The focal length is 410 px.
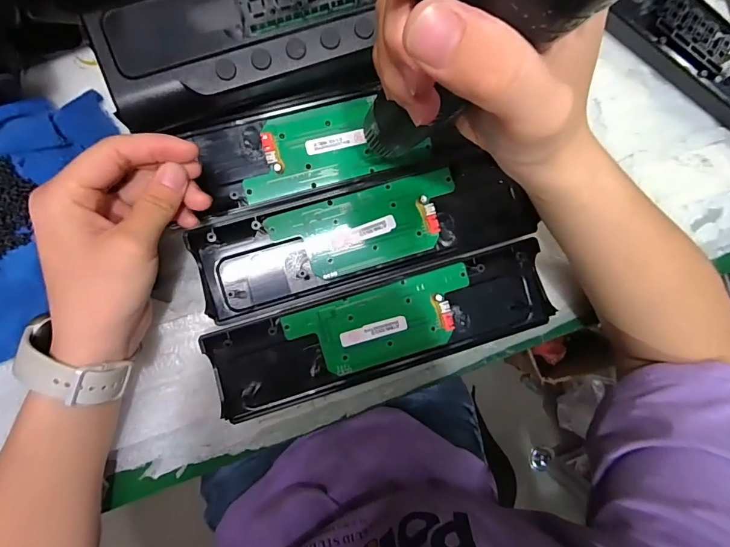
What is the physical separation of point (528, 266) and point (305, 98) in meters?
0.206

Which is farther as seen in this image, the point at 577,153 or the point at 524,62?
the point at 577,153

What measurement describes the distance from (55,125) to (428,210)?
0.256 meters

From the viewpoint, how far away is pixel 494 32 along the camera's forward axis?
11.0cm

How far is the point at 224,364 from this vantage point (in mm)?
291

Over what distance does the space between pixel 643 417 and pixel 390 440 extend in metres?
0.251

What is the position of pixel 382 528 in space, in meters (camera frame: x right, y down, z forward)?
(0.013, 0.187, 0.305)

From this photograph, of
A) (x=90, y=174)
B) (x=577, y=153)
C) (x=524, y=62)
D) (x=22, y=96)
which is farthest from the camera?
(x=22, y=96)

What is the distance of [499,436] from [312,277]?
1023 mm

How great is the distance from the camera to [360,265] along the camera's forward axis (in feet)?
0.992

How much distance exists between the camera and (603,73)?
12.83 inches

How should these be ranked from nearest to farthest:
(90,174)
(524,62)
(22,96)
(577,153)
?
1. (524,62)
2. (577,153)
3. (90,174)
4. (22,96)

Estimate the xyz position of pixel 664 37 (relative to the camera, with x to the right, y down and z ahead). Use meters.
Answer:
(0.235, -0.186, 0.326)

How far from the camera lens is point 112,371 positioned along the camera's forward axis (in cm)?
22.5

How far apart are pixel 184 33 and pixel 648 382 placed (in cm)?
36.2

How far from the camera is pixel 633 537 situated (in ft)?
0.715

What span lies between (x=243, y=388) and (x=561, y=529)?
0.790 ft

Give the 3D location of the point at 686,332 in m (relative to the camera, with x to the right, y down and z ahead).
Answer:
(0.206, 0.038, 0.266)

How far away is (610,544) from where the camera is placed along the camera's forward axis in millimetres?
226

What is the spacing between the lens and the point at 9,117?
10.68 inches

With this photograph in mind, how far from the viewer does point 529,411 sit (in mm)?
1104

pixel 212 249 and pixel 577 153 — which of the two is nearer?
pixel 577 153

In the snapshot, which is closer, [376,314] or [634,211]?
[634,211]
